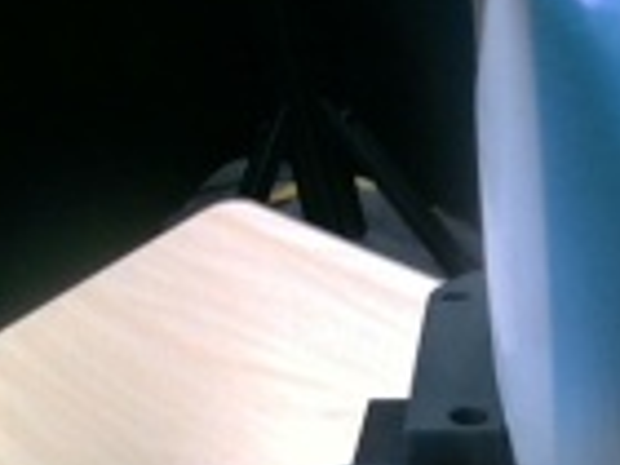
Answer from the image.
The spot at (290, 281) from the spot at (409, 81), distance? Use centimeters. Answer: 96.6
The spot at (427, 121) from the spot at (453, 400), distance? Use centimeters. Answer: 148.2
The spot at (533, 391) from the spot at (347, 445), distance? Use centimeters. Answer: 41.1
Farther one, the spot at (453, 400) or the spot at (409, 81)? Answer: spot at (409, 81)
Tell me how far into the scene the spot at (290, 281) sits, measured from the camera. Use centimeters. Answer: 60.6
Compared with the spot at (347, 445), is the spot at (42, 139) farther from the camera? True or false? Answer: true
